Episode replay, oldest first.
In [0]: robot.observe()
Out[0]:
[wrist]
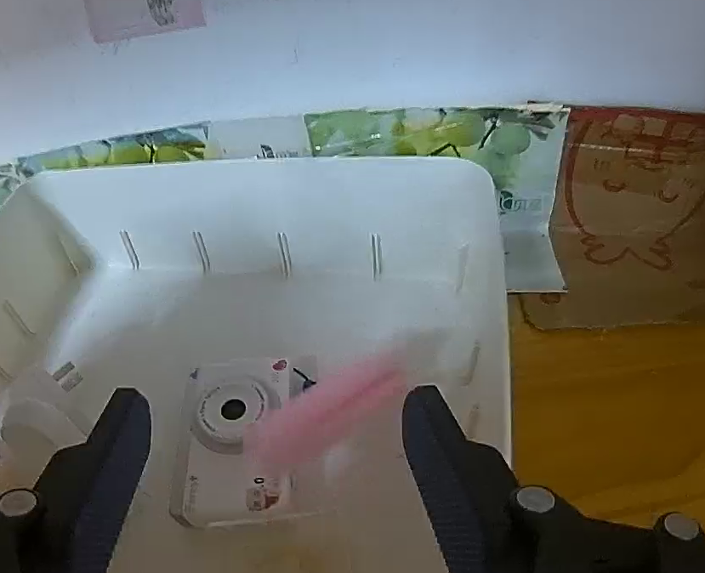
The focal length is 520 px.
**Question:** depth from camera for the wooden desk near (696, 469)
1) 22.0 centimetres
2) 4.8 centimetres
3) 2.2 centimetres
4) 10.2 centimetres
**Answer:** 1

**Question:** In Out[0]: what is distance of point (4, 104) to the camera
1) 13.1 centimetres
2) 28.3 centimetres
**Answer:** 2

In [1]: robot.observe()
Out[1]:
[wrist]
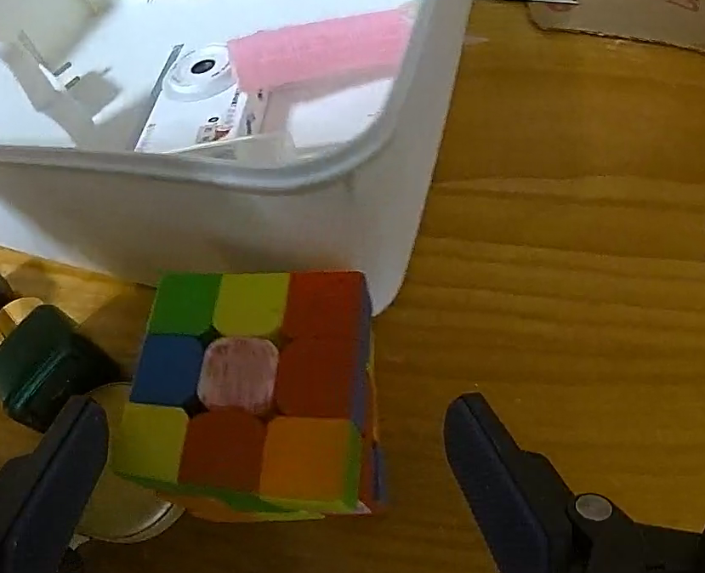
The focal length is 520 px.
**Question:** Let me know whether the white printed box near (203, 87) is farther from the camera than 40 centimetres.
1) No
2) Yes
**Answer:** 1

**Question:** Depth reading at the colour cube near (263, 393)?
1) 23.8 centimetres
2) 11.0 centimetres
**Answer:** 2

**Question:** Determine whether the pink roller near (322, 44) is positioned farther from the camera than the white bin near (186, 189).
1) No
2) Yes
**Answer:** 2

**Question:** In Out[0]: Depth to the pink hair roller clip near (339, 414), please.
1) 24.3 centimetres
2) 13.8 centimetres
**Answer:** 1

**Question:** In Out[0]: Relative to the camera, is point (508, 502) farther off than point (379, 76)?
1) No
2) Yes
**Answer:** 1

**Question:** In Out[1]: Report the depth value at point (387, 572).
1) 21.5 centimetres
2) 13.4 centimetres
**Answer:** 2

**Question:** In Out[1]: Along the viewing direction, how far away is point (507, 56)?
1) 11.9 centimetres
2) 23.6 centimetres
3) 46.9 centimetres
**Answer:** 2

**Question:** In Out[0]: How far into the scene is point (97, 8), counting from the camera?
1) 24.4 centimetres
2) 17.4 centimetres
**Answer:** 1

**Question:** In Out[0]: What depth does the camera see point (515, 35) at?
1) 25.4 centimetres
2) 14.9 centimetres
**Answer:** 1

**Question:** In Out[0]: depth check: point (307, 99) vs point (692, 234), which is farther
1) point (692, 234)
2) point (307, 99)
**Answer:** 1

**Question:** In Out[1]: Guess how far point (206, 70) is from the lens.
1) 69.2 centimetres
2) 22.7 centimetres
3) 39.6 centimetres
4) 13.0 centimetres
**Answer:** 2

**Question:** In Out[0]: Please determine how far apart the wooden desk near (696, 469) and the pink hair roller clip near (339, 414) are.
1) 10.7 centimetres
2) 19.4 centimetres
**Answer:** 2

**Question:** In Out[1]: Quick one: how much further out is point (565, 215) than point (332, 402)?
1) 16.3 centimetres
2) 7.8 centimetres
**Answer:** 2

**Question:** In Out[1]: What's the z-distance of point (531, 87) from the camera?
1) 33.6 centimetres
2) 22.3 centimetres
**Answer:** 2

